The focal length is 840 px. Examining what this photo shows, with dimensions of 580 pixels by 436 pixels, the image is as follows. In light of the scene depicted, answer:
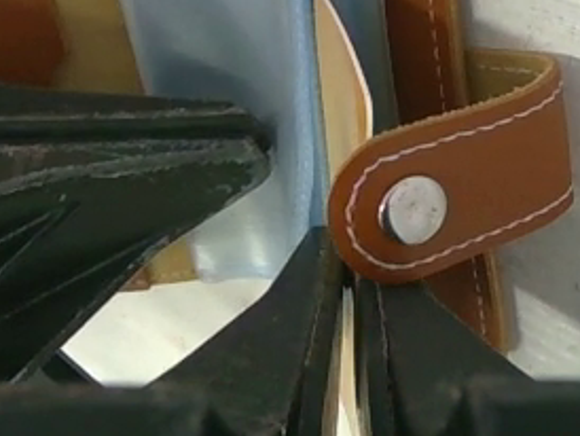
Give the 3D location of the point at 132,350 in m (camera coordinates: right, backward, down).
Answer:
(-0.054, -0.304, 0.046)

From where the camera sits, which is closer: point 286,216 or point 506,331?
point 506,331

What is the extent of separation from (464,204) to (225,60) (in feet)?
0.208

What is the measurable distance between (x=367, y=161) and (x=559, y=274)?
50 mm

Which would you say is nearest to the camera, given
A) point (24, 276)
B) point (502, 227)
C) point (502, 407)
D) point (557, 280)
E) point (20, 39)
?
point (502, 407)

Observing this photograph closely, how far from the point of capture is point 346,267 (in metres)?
0.127

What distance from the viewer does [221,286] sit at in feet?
0.760

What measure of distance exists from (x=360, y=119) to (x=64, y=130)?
0.180 ft

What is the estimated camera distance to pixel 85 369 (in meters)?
0.351

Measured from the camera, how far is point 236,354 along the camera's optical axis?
90mm

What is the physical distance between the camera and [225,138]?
0.159m

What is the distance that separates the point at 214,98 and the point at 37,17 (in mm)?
47

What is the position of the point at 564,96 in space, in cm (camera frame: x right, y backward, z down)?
(4.1, -12.0, -1.8)

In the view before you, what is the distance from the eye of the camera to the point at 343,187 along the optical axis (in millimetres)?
109

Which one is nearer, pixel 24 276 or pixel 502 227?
pixel 502 227

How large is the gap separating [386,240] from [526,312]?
0.048m

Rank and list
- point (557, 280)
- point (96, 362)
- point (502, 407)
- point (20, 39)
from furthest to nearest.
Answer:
point (96, 362), point (20, 39), point (557, 280), point (502, 407)

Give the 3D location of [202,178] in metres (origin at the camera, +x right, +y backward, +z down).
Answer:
(-0.016, -0.159, -0.008)

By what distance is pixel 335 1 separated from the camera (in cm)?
13.6

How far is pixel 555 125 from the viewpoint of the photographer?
0.371 feet

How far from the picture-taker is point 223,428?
0.133ft

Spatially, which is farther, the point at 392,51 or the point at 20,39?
the point at 20,39

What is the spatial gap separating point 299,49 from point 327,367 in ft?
0.215
